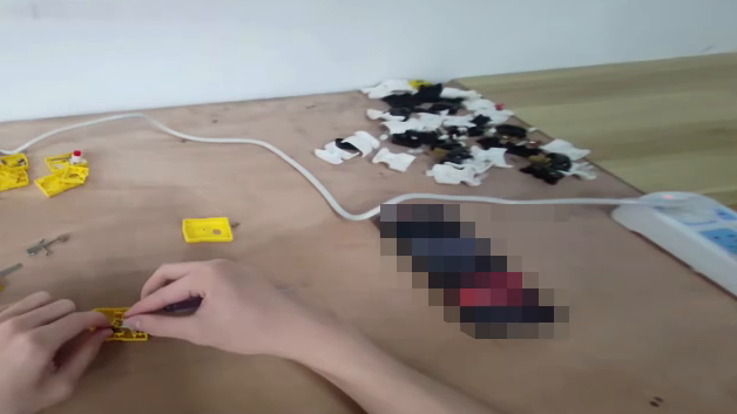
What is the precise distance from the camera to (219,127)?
0.518 m

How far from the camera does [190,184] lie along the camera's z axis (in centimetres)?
41.8

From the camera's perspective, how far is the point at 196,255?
13.79 inches

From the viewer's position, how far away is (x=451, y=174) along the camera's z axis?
22.44 inches

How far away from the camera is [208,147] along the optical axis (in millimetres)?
476

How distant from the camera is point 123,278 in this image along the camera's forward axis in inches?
11.67

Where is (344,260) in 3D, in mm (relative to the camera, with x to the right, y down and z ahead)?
(-18, 70, 422)

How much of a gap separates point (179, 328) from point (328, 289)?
17.2 centimetres

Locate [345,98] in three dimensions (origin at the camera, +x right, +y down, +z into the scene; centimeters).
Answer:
(-3.1, -22.0, 66.3)

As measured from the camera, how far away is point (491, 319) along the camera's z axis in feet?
1.342

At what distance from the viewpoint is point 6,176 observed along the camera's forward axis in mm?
304

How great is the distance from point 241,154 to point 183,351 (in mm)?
326

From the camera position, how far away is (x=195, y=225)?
36.7 centimetres

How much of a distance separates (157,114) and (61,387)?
1.581ft

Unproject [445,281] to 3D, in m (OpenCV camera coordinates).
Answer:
(0.059, 0.087, 0.415)

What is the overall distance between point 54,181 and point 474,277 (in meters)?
0.430

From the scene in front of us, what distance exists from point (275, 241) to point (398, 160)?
23.5 cm
